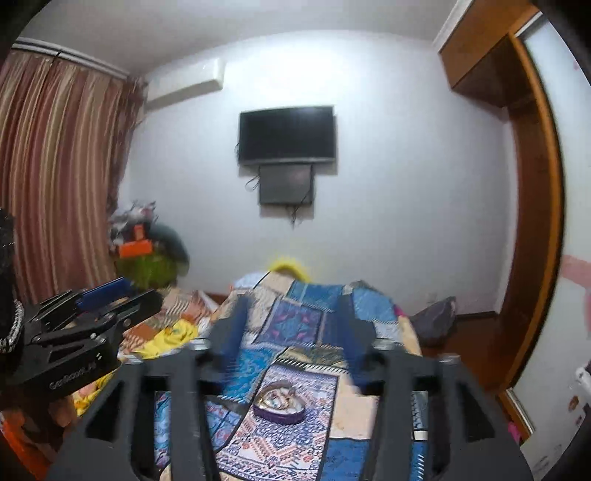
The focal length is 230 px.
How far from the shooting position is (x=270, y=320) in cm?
83.0

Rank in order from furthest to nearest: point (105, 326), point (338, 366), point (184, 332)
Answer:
point (184, 332)
point (338, 366)
point (105, 326)

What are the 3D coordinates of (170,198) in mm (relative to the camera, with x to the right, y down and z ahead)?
(-1071, -422, 1862)

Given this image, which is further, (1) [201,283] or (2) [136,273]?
(1) [201,283]

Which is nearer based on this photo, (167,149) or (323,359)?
(323,359)

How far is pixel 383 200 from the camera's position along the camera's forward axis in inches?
60.46

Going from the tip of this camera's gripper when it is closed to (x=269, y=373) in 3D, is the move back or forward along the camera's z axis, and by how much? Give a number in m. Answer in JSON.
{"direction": "forward", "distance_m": 0.349}

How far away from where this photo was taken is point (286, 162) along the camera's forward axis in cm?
155.7

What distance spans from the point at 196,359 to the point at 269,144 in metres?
1.665

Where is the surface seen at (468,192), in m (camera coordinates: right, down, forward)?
(1.439, -0.416, 1.369)

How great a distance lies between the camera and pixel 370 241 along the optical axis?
1.608 m

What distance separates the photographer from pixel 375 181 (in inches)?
59.97

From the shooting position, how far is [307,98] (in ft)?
4.926

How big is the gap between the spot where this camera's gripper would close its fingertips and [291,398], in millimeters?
375

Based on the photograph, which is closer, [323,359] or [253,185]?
[323,359]

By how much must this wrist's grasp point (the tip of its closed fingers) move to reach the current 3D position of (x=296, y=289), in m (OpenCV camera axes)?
(0.041, 0.173, 0.933)

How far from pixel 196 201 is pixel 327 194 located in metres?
1.087

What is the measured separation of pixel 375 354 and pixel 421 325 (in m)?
1.646

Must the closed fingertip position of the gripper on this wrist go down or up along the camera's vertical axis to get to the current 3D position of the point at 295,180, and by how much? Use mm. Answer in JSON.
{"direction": "up", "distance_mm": 486}

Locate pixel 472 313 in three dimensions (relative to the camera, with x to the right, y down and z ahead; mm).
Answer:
(1696, 628, 1522)

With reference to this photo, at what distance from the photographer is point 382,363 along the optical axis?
71 mm

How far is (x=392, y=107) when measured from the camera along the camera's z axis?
138.3 centimetres

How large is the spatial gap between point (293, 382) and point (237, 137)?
1731 mm

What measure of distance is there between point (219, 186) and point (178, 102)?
102.0cm

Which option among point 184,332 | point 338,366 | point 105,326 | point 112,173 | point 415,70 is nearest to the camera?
point 105,326

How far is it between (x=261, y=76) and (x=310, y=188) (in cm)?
107.8

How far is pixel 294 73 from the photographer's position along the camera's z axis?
1.473 m
